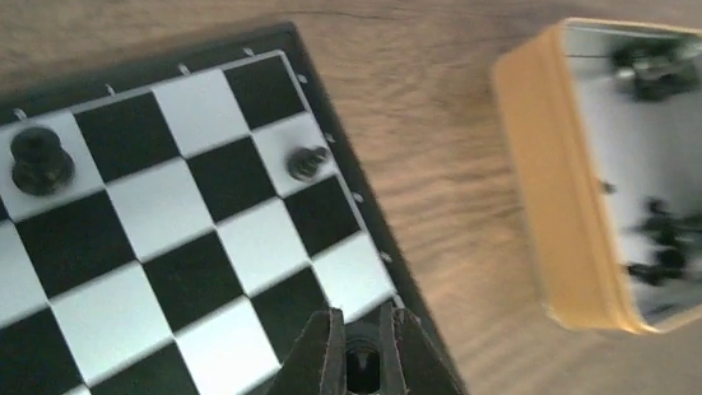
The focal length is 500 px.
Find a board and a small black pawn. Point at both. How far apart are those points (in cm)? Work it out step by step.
Board: pixel (130, 306), depth ≈ 18.4 cm
Small black pawn: pixel (306, 161), depth ≈ 22.4 cm
Offset across the image ≈ 8.1 cm
Depth offset = 22.4 - 18.4 = 4.0 cm
Total distance = √(offset across the image² + depth offset²) = √(8.1² + 4.0²) = 9.0 cm
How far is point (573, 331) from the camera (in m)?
0.311
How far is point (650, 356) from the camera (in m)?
0.340
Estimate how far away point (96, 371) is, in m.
0.174
